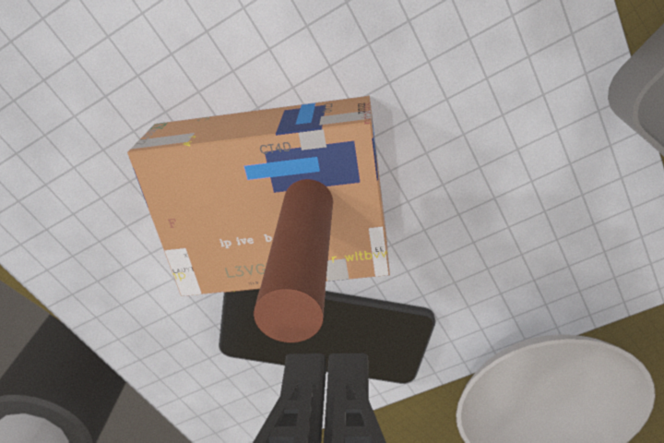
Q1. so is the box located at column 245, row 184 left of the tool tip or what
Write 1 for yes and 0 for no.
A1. 1

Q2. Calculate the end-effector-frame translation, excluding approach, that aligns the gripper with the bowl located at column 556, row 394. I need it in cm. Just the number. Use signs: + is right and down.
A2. (+15.9, +20.7)

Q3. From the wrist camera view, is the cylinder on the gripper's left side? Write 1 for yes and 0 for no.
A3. 1

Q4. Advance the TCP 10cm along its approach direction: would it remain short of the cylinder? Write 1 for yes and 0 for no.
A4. 0

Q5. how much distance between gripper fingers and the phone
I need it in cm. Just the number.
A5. 22.4

